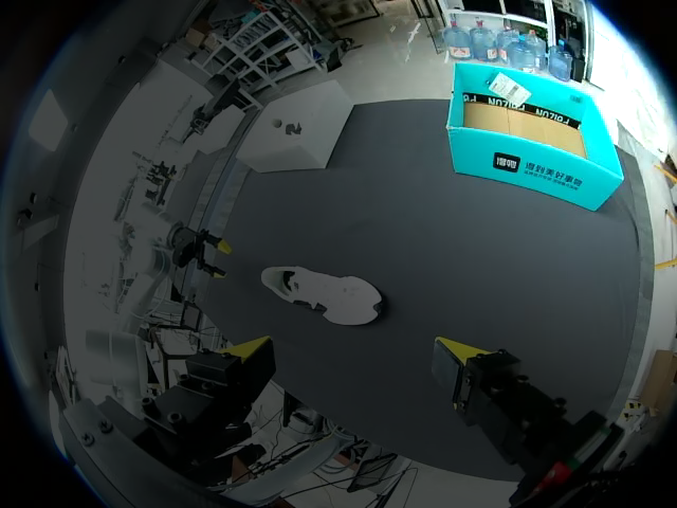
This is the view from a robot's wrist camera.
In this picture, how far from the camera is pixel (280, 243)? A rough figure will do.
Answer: The scene depth at pixel (280, 243) is 0.67 m.
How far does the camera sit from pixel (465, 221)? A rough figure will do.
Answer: From the viewpoint of this photo, pixel (465, 221) is 0.44 m away.
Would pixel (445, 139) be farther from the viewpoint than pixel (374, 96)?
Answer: No.
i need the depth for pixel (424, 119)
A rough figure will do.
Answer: Pixel (424, 119) sits 0.54 m from the camera.
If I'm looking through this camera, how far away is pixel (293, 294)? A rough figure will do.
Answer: Pixel (293, 294) is at a depth of 0.51 m.
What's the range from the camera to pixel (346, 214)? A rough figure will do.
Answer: The depth of pixel (346, 214) is 0.58 m.
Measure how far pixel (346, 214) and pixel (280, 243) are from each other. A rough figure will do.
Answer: From pixel (346, 214) to pixel (280, 243) it is 0.24 m.
